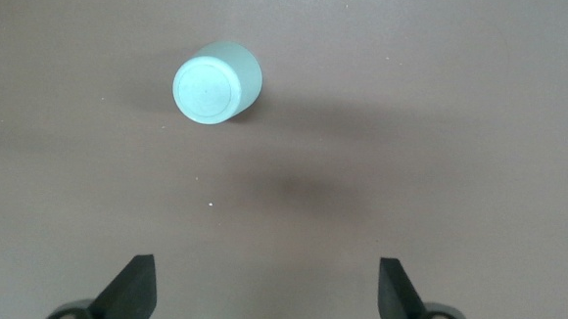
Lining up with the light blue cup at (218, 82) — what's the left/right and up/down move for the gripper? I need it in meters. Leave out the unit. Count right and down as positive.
(-0.050, -0.080)
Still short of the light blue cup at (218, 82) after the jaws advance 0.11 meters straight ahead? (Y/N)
Y
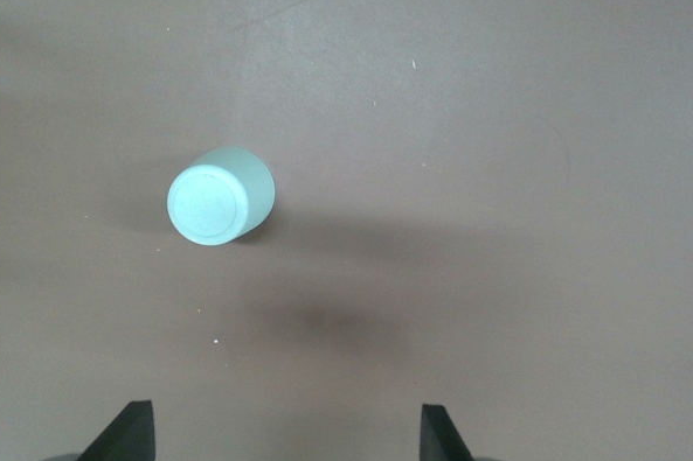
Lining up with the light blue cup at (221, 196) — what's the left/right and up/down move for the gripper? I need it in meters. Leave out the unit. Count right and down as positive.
(-0.056, -0.079)
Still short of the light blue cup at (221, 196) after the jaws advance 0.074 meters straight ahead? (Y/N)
Y
